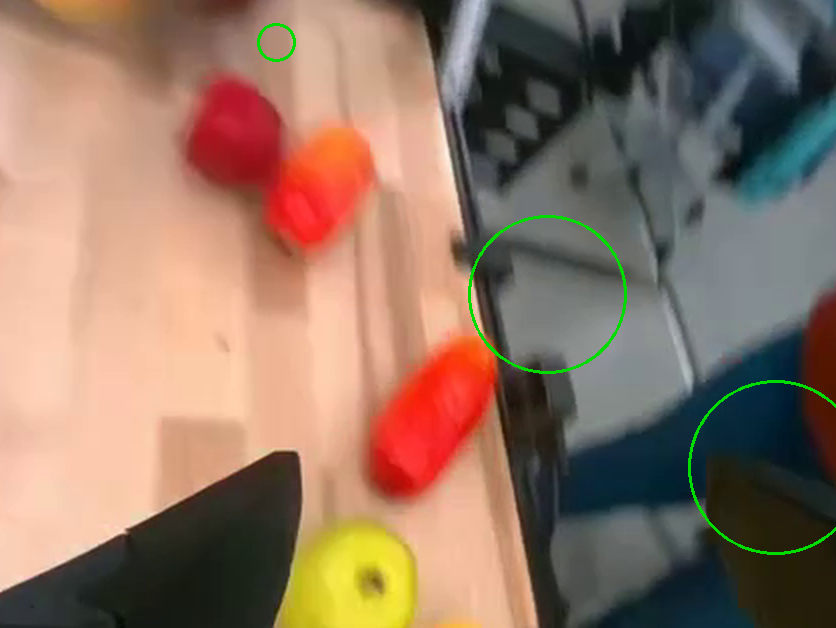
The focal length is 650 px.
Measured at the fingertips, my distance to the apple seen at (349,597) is 22.0 cm.
